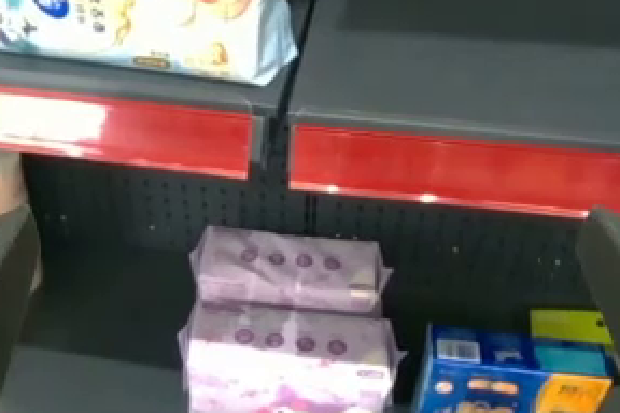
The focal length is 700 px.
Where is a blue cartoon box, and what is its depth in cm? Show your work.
Position in the image: (511, 388)
Opposite edges: (421, 386), (594, 408)
Size in the image = sqrt((594 - 421)**2 + (408 - 386)**2) = 174 px
Actual size ~ 15.7 cm
Distance from the camera = focal length * actual size / size in the image = 700 * 15.7 / 174 = 63.2 cm
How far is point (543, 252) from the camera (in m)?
0.830
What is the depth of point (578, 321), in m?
0.787
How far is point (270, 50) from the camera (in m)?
0.441
